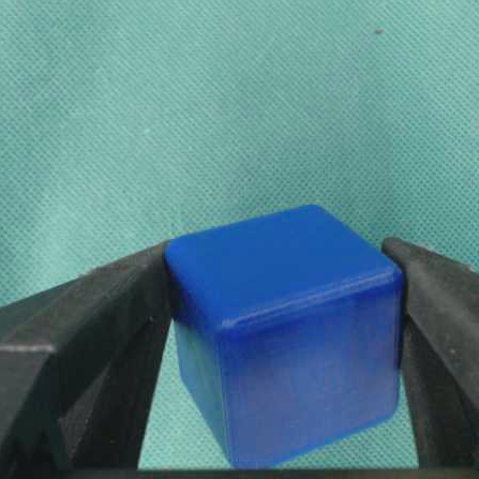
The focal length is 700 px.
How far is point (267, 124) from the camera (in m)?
0.196
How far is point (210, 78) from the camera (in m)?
0.196
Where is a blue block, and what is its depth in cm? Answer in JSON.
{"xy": [285, 334], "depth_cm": 12.2}
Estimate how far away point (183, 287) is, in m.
0.130
